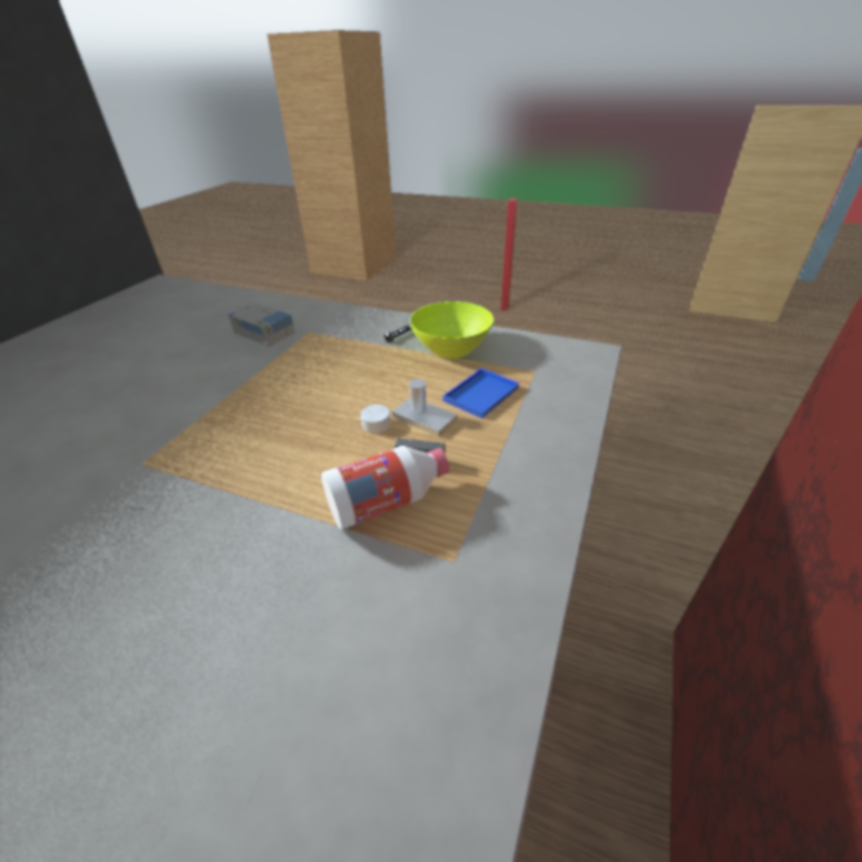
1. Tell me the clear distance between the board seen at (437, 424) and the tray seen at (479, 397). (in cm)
2.3 cm.
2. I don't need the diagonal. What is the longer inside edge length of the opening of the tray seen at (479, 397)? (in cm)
9.1 cm.
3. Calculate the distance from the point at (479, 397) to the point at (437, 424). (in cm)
9.4 cm.
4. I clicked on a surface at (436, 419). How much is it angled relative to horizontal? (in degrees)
1 deg.
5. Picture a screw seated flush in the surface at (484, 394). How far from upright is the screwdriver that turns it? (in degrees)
1 deg.
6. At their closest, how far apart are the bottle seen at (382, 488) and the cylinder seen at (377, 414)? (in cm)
8.9 cm.
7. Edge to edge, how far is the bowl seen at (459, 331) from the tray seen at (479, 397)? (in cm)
4.1 cm.
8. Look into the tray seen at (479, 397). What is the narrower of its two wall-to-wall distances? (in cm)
6.5 cm.
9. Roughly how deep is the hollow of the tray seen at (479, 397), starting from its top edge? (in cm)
0.9 cm.
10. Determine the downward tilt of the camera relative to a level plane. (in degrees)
38 deg.
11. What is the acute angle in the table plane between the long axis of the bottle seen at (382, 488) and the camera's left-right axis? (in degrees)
26 deg.
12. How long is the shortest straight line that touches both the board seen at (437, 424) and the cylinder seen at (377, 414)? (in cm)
0.7 cm.
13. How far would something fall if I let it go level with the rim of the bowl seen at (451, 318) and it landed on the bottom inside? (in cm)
4.8 cm.
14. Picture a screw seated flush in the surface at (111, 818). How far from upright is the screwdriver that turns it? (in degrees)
0 deg.
